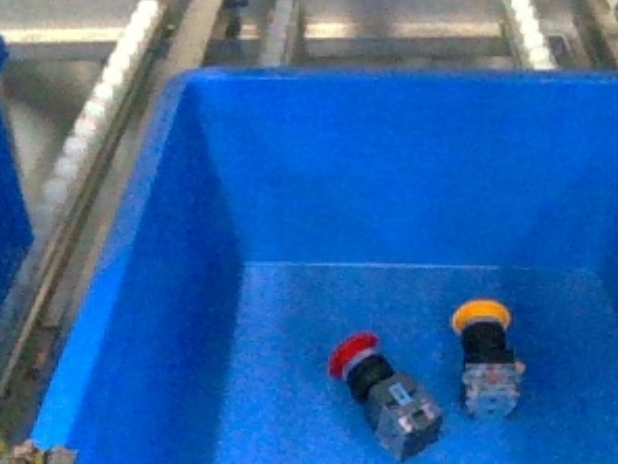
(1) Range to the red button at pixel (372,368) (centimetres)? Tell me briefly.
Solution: Estimated at 53.7 centimetres.
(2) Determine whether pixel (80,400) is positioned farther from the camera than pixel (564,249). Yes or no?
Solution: no
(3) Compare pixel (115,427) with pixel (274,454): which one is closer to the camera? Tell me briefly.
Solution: It's pixel (115,427).
